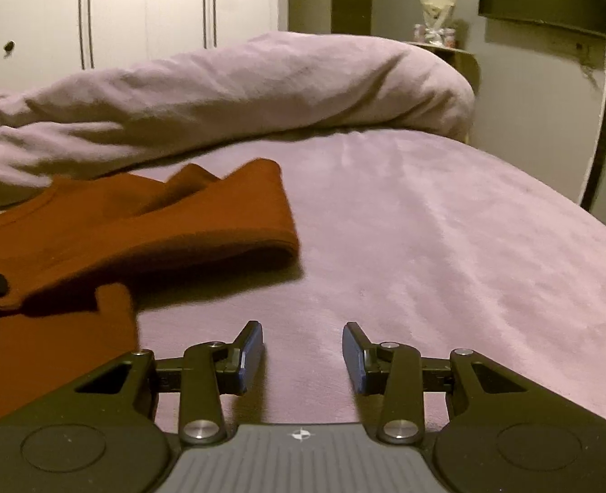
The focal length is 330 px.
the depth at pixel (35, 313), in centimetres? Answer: 17.2 centimetres
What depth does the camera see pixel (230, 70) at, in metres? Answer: 0.417 metres
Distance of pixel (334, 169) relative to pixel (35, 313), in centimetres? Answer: 32.8 centimetres
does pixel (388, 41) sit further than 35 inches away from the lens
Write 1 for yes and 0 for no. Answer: 0
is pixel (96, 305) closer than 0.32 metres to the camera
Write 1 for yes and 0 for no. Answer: 1
